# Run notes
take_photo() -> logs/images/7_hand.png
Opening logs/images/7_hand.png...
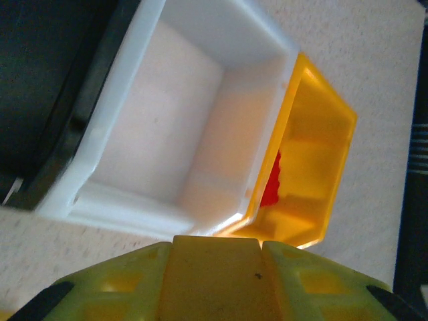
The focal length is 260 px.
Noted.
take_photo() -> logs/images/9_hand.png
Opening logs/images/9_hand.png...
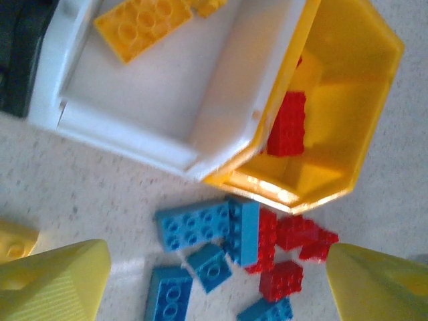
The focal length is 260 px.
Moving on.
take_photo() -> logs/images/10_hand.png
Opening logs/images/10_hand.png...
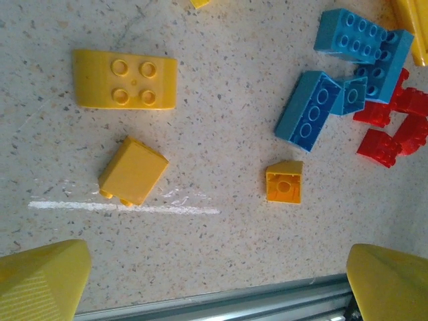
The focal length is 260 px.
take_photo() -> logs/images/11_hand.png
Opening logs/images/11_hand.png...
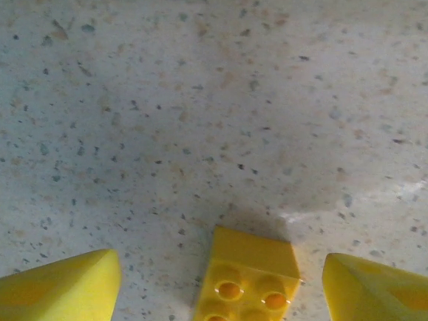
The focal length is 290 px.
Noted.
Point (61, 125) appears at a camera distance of 102 mm.
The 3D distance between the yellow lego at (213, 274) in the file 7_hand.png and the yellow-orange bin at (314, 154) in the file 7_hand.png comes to 251 mm.
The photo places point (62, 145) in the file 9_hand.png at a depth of 188 mm.
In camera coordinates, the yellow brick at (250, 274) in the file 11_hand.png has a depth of 97 mm.
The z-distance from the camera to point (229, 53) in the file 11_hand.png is 89 mm.
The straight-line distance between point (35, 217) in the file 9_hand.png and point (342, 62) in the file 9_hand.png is 304 mm.
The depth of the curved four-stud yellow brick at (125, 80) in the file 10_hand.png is 150 mm.
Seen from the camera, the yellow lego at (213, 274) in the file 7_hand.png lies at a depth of 72 mm.
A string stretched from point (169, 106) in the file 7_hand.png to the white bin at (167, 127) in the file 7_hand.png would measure 18 mm.
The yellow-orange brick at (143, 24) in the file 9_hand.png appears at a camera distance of 178 mm.
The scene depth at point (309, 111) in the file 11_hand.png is 94 mm.
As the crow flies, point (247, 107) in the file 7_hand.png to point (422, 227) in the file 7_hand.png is 650 mm.
